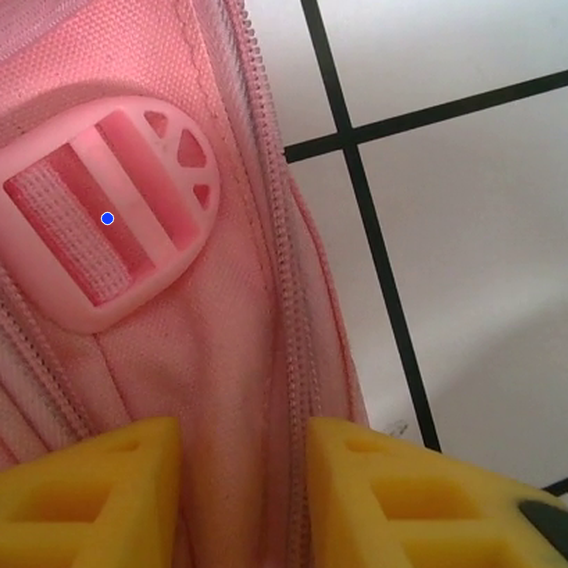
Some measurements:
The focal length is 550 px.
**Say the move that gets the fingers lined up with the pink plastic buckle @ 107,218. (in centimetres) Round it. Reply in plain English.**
Translate 3 centimeters to the left and 3 centimeters up.

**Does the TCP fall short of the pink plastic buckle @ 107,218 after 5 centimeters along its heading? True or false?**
False

